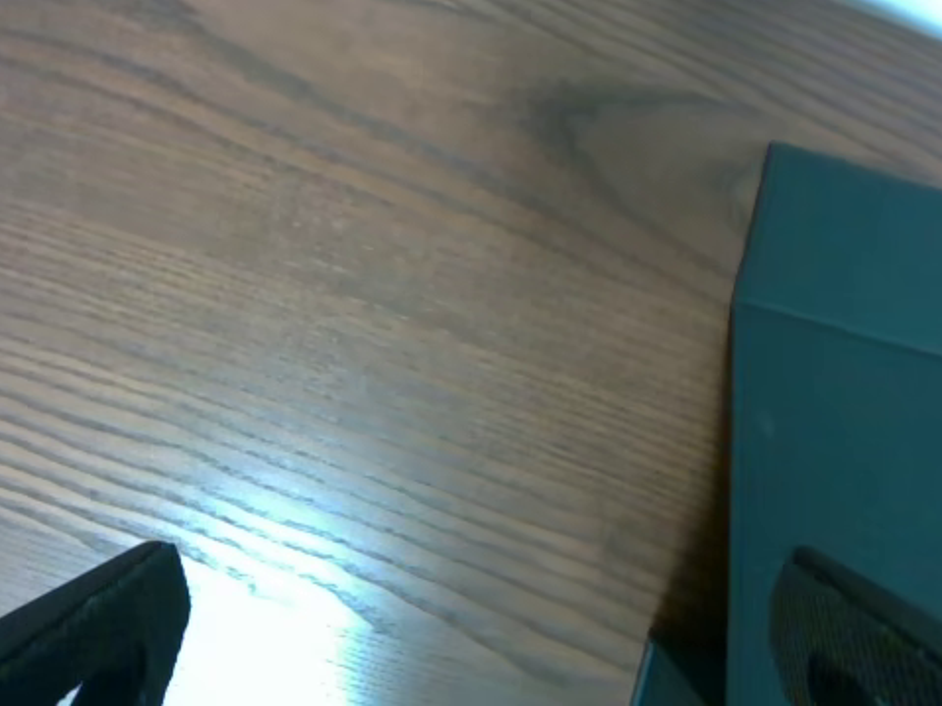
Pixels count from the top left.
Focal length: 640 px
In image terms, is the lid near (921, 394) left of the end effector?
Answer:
no
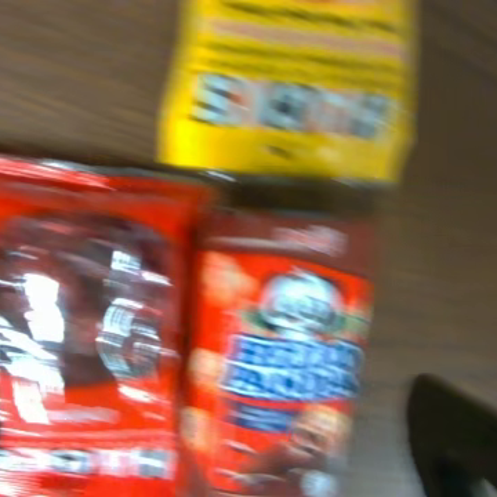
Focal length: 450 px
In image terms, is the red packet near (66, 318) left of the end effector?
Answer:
yes
